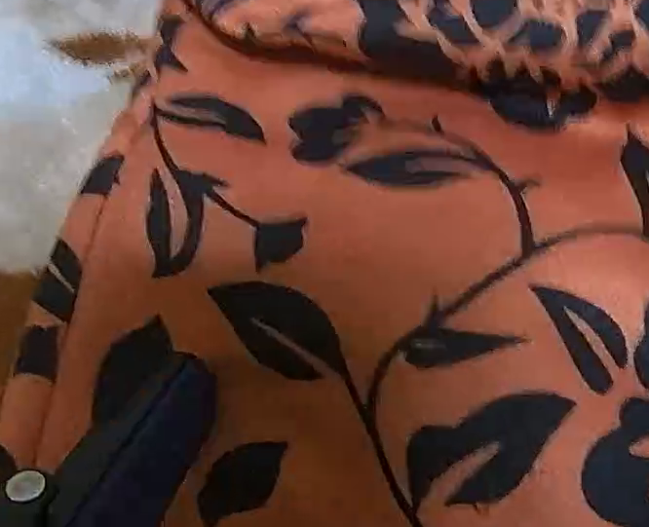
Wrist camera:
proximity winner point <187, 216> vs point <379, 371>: Point <379, 371>.
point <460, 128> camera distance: 0.128 m.
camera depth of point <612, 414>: 0.093 m.
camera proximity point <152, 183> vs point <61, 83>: Point <152, 183>.
